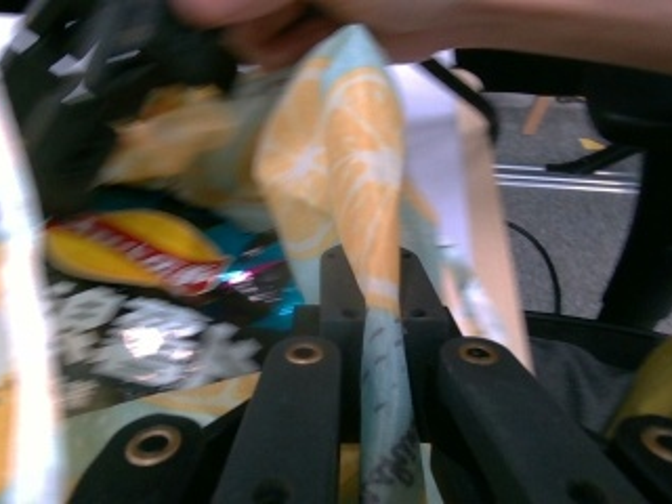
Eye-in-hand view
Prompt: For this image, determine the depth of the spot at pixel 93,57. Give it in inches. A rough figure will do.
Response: 5 in

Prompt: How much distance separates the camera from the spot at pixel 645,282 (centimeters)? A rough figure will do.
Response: 41 cm

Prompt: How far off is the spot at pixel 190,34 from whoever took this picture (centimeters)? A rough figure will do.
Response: 13 cm

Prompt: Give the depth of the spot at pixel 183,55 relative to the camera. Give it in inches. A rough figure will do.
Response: 5 in

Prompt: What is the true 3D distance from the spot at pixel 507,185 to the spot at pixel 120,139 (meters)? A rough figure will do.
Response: 1.22 m

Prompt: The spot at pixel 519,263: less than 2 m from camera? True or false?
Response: true

